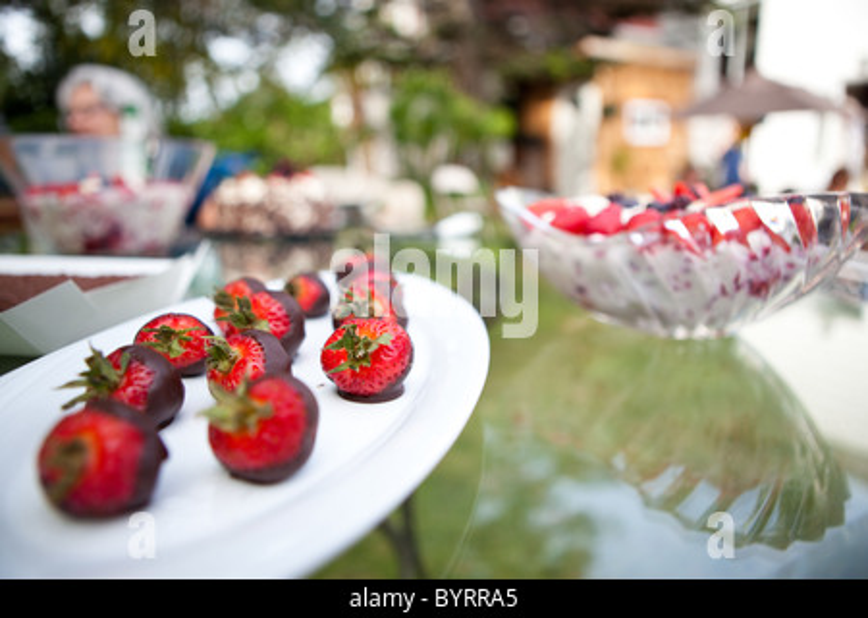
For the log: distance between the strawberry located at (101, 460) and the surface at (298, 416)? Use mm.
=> Around 57 mm, point to point.
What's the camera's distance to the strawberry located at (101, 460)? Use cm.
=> The strawberry located at (101, 460) sits about 19.0 cm away.
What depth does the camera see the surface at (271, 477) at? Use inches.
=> It's about 8.0 in away.
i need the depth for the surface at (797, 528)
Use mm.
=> I'd say 253 mm.
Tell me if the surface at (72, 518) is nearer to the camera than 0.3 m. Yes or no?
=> Yes.
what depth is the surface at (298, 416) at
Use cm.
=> Roughly 21.2 cm from the viewpoint.
